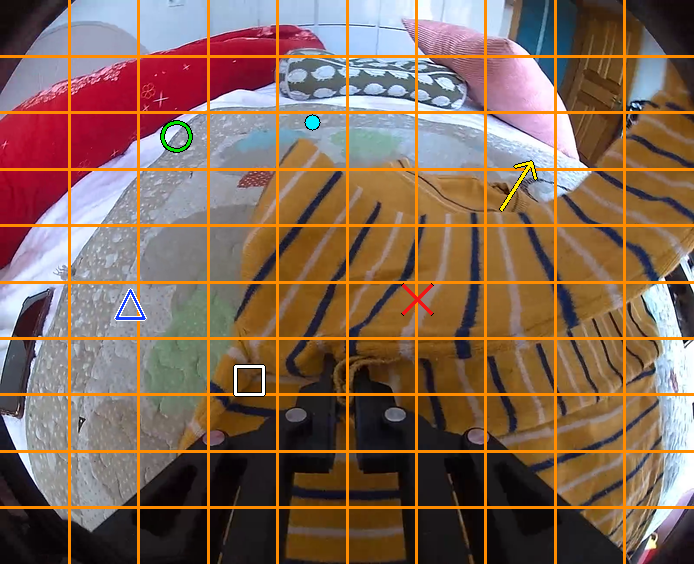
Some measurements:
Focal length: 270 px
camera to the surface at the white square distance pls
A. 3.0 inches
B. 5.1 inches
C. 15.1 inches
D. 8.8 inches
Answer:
B. 5.1 inches
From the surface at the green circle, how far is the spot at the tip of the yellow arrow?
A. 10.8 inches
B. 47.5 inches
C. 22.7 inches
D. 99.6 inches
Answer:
C. 22.7 inches
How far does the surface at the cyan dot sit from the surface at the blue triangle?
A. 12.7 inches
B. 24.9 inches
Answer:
A. 12.7 inches
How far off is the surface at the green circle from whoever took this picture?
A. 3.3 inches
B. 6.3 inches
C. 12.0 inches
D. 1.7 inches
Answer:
C. 12.0 inches
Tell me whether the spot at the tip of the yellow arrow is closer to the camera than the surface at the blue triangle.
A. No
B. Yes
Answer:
A. No
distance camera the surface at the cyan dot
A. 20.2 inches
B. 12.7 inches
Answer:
B. 12.7 inches
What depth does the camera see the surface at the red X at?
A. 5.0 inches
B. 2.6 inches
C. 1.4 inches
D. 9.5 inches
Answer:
A. 5.0 inches
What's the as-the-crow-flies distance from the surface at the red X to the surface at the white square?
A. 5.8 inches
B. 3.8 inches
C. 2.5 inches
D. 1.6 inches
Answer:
B. 3.8 inches
